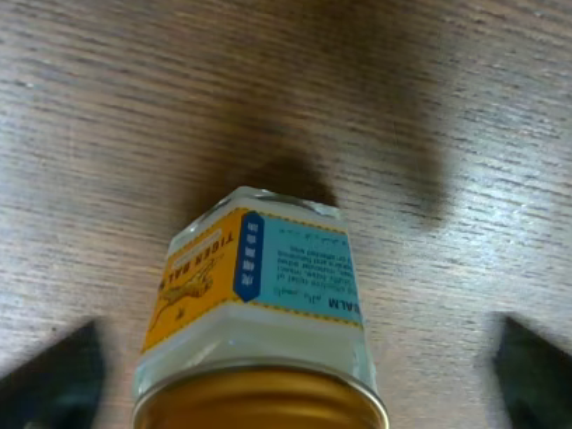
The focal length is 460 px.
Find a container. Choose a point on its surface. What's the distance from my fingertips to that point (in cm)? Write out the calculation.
Where the fingertips would meet: pixel (300, 339), depth ≈ 9.5 cm
Container: pixel (254, 363), depth ≈ 6.2 cm
Ahead = object depth − fingertip depth = 6.2 − 9.5 = -3.3 cm
Right of the fingertips ≈ -0.6 cm
Down from the fingertips ≈ -0.9 cm
Straight-line distance = √(ahead² + right² + down²) = √((-3.3)² + (-0.6)² + (-0.9)²) = 3.5 cm
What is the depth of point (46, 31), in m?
0.08
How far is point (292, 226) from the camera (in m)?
0.09
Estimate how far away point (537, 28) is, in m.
0.08
